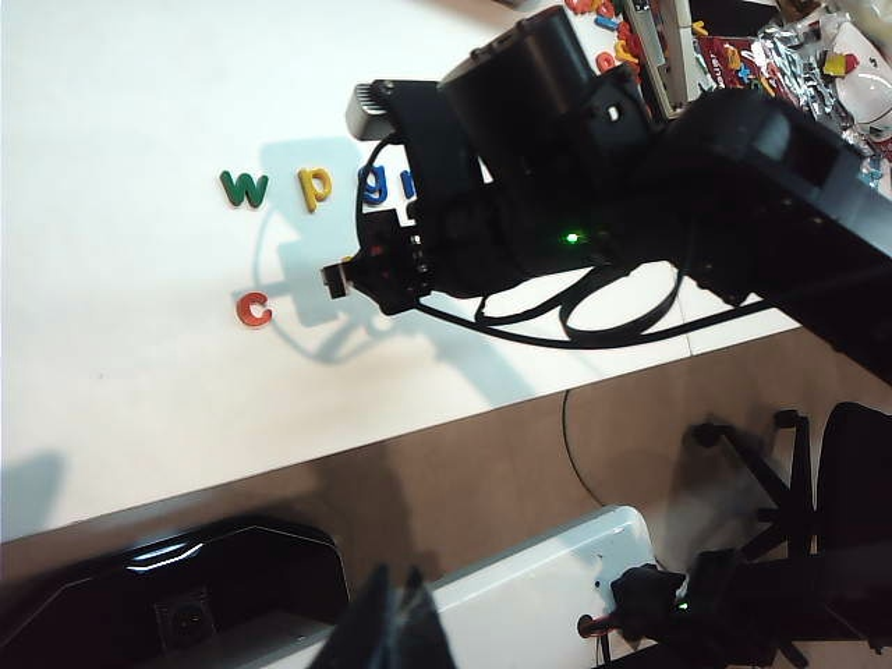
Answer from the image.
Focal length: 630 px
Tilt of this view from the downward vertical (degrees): 33°
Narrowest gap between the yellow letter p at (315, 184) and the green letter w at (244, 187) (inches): 1.1 inches
